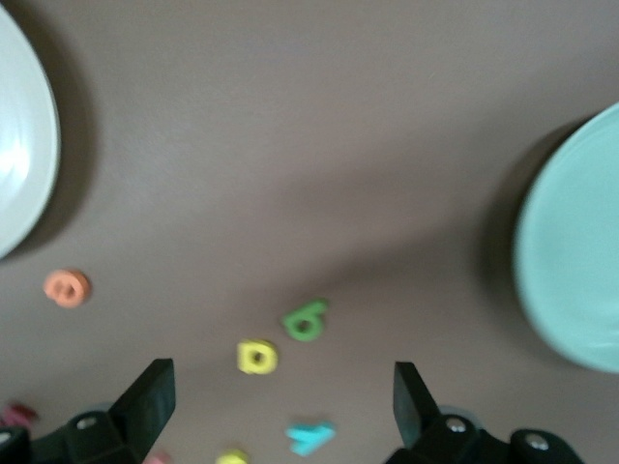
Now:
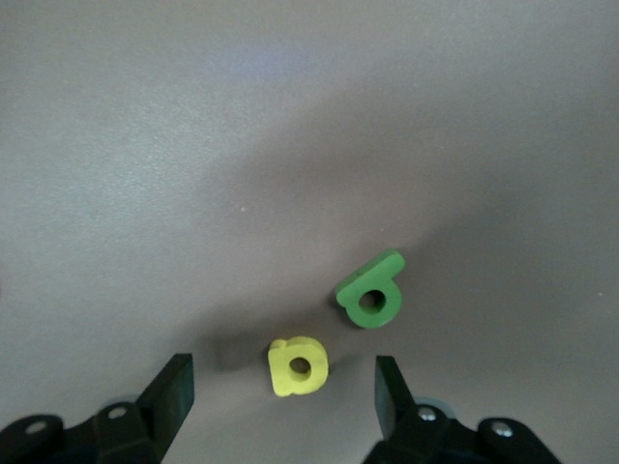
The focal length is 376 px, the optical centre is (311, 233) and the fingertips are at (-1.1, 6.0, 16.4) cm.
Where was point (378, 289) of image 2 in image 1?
[307, 320]
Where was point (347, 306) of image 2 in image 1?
[288, 327]
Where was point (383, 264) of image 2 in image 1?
[312, 306]
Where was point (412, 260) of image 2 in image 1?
[336, 305]
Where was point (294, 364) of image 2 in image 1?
[255, 355]
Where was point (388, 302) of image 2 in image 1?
[313, 327]
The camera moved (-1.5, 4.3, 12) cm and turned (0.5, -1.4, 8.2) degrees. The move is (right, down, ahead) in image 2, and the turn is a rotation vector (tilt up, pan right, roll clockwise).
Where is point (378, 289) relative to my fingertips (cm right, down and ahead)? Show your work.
Match in image 1: (307, 320)
Lens distortion: small
With the camera's turn undone = (307, 320) rotated by (-0.5, 1.4, -8.2) degrees = (329, 323)
Disparity in x = 329 - 378 = -49 px
Pixels from centre = 329 - 311 = 18 px
Depth = (focal length * move right - pixels from centre * move ahead) / disparity = (376 * (-1.5) - 18 * 12) / (-49) = (-564 - 216) / (-49) = -780 / (-49) = 15.9 cm
Right of the camera = (x - centre x) * depth / focal length = (378 - 311) * 15.9 / 376 = 2.8 cm
Down from the camera = (y - centre y) * depth / focal length = (289 - 233) * 15.9 / 376 = 2.4 cm
Offset = (right, down, depth) - fingertips = (2.8, 2.4, 15.9) - (-1.1, 6.0, 16.4) = (3.9, -3.6, -0.5) cm
Between the fingers? no
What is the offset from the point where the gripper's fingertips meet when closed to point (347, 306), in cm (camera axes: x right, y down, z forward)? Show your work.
Match in image 1: (288, 327)
Lens distortion: small
With the camera's turn undone = (288, 327) rotated by (-0.5, 1.4, -8.2) degrees = (311, 332)
Disparity in x = 311 - 347 = -36 px
Pixels from centre = 311 - 311 = 0 px
Depth = (focal length * move right - pixels from centre * move ahead) / disparity = (376 * (-1.5) - 0 * 12) / (-36) = (-564 - 0) / (-36) = -564 / (-36) = 15.7 cm
Right of the camera = (x - centre x) * depth / focal length = (347 - 311) * 15.7 / 376 = 1.5 cm
Down from the camera = (y - centre y) * depth / focal length = (306 - 233) * 15.7 / 376 = 3.0 cm
Offset = (right, down, depth) - fingertips = (1.5, 3.0, 15.7) - (-1.1, 6.0, 16.4) = (2.6, -3.0, -0.7) cm
Between the fingers? no
